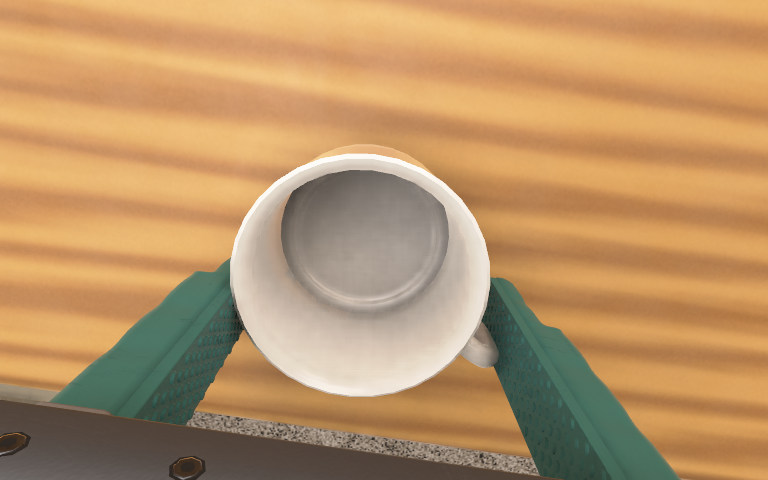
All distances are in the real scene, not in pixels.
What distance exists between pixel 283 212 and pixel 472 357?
0.306 ft

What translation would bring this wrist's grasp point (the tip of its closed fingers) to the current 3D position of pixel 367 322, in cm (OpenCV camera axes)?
(-0.4, 1.5, -0.8)

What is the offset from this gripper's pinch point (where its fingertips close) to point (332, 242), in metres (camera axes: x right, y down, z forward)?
(-0.019, -0.018, -0.007)

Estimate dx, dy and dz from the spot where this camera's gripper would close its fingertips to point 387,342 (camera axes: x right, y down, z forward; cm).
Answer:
(0.4, 2.0, -2.7)

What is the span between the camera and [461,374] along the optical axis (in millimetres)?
261

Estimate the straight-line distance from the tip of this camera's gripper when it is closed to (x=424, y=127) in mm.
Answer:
77

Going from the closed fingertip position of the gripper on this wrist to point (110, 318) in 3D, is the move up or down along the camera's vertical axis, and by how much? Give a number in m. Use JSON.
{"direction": "down", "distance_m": 0.022}

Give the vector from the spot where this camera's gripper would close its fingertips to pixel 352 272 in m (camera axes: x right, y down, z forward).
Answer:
(-0.010, -0.005, -0.003)

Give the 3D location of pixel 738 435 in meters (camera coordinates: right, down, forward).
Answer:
(0.204, 0.113, 0.273)

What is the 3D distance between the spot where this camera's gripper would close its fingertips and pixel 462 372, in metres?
0.09

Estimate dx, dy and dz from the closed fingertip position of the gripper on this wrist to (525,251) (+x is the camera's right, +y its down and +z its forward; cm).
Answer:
(7.5, -1.3, 3.4)

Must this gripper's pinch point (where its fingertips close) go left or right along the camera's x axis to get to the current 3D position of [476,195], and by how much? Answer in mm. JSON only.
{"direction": "right", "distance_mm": 48}

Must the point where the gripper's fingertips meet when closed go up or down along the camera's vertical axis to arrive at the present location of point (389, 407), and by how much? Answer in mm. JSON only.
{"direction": "down", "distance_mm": 75}

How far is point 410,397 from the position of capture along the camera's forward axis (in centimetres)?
26.4

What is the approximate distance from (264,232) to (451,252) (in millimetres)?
74

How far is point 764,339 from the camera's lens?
256 millimetres

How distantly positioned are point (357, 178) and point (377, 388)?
0.08 meters

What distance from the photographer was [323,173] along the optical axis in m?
0.14

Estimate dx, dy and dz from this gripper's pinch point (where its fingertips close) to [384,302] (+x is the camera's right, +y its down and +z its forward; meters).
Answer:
(0.003, 0.008, -0.001)

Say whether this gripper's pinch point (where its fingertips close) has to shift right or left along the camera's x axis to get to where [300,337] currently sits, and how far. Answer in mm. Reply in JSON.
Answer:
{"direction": "left", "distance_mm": 27}
